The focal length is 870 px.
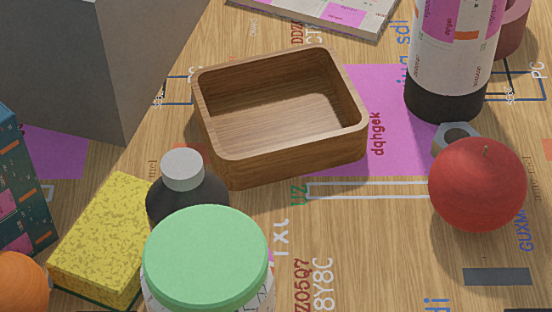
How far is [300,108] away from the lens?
0.828 metres

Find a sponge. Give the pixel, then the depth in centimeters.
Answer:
(105,247), 68.9 centimeters

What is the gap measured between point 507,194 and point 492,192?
13 mm

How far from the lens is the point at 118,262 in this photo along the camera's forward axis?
0.679m

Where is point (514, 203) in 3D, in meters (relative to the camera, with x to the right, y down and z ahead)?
(0.188, 0.037, 0.690)

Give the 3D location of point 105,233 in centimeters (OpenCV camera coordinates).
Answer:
(-13.6, 6.2, 69.8)

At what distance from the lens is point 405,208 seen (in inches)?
29.59

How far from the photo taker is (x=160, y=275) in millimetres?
550

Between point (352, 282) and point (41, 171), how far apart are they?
299 millimetres

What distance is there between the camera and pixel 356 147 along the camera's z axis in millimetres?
771

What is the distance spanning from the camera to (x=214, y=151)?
0.744 m

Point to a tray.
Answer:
[278,114]

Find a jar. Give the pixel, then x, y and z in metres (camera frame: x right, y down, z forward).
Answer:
(210, 286), at (-0.041, 0.082, 0.544)

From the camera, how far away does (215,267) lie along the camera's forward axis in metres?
0.554

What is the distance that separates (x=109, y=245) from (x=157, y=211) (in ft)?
0.277

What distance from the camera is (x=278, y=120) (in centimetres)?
81.8
